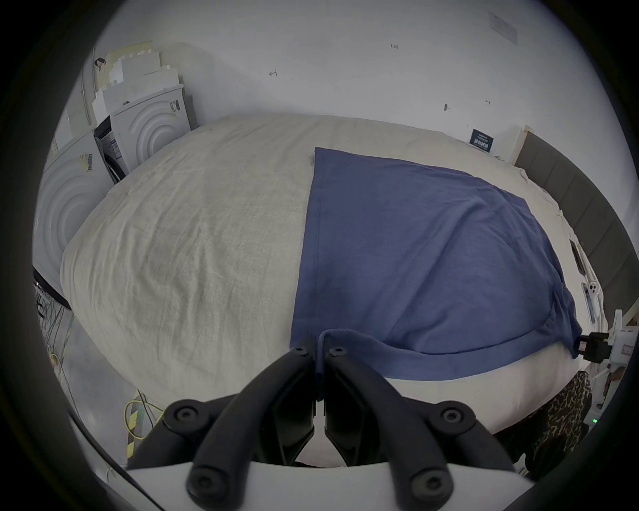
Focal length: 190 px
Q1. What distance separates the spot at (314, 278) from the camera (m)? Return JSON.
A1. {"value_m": 0.208}

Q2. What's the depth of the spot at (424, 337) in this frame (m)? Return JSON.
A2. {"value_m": 0.162}

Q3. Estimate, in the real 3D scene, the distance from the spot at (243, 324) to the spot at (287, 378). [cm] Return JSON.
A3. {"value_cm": 12.5}

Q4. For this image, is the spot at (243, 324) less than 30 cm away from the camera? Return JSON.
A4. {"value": true}

